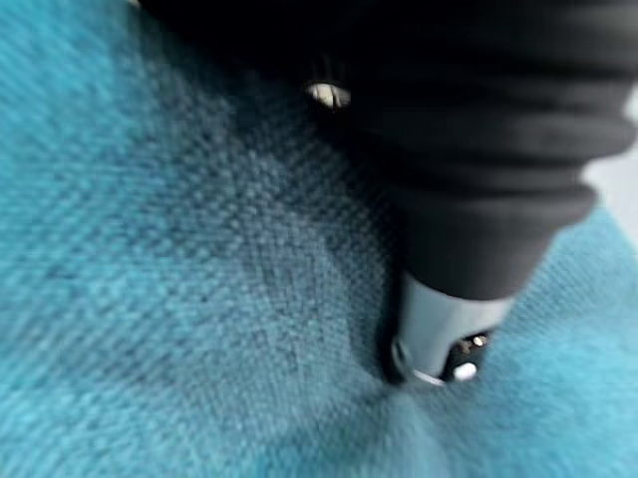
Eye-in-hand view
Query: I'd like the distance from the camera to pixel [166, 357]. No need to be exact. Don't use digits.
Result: seven centimetres
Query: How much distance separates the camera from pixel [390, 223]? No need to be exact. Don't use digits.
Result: nine centimetres
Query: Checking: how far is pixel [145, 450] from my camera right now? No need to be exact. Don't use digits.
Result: seven centimetres
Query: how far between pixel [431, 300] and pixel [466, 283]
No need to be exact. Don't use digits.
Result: one centimetre
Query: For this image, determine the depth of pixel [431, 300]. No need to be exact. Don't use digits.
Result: seven centimetres
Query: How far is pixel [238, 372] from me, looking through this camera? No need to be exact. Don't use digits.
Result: eight centimetres
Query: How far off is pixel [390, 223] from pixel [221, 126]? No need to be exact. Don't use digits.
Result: five centimetres
